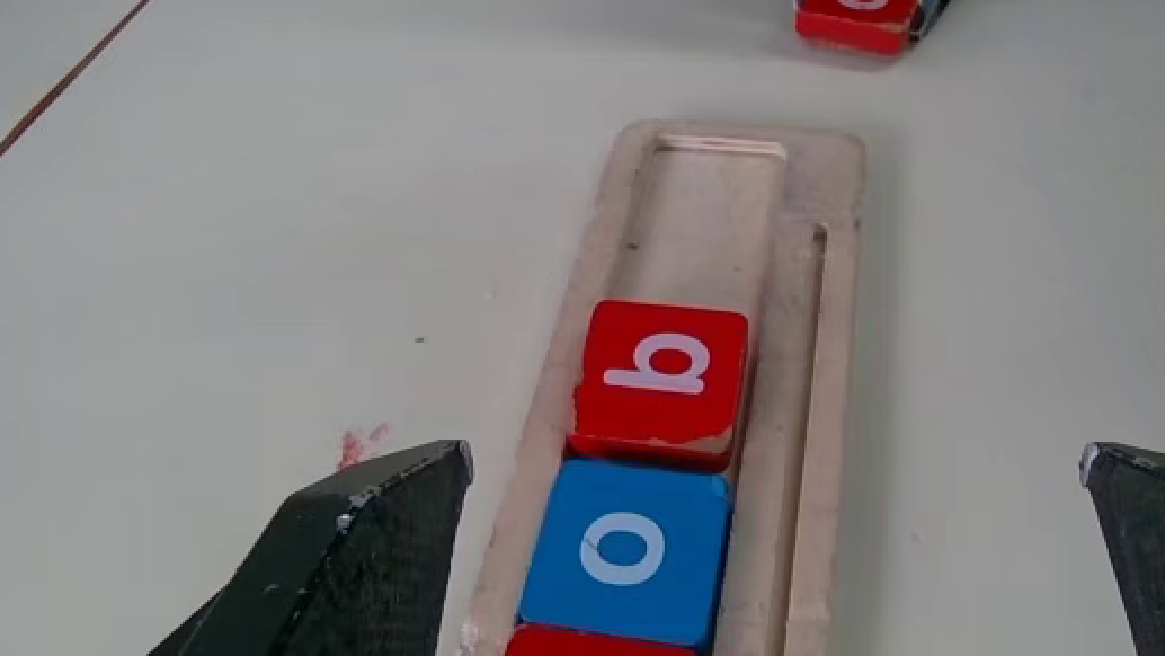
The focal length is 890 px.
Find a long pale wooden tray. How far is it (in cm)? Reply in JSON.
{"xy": [731, 217], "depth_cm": 19.8}
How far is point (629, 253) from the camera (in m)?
0.193
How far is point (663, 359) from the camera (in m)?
0.171
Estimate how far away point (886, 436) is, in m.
0.167
